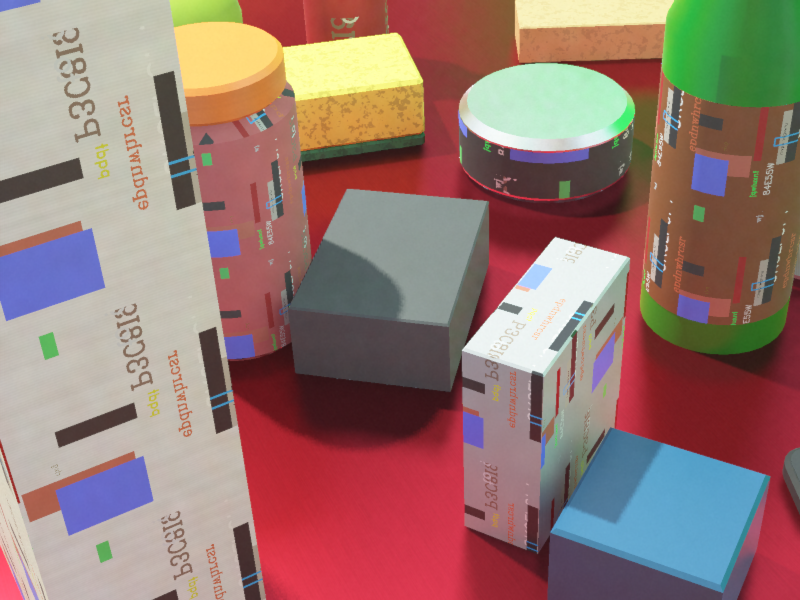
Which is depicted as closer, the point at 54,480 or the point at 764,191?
the point at 54,480

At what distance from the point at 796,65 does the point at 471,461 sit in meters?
0.175

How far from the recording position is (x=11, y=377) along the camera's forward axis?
0.250 metres

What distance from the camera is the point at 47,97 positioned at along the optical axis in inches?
8.80

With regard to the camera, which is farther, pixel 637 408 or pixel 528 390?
pixel 637 408

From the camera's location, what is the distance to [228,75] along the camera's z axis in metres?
0.446

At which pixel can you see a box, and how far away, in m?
[589,30], 0.705 m

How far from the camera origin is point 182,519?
0.966 feet

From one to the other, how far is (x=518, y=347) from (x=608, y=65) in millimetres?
364

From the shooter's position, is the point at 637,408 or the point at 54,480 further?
the point at 637,408

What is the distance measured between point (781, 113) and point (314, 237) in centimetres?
22.8

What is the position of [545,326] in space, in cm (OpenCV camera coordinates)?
(4.6, 0.8, 39.6)

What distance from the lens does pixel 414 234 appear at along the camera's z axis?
0.523 meters

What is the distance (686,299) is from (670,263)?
0.052 feet

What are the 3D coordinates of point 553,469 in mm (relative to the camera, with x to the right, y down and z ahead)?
(50, 56, 414)

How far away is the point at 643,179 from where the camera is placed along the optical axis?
61.3 centimetres

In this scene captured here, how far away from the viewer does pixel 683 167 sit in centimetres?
46.6

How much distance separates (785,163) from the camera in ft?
1.492
